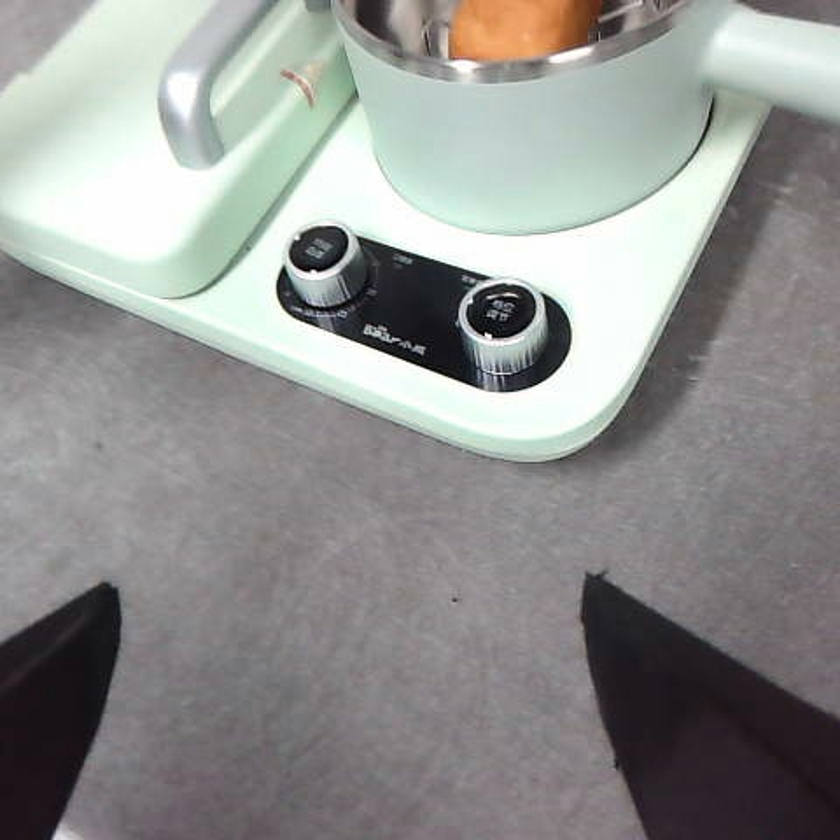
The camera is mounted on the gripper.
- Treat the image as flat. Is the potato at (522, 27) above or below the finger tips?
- Above
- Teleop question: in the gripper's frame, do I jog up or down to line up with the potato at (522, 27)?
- Up
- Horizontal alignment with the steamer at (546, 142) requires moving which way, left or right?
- Right
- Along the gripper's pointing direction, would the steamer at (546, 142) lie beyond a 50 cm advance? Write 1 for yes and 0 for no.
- 0
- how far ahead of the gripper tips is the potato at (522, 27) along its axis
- 0.220 m
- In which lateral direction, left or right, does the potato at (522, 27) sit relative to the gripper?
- Right
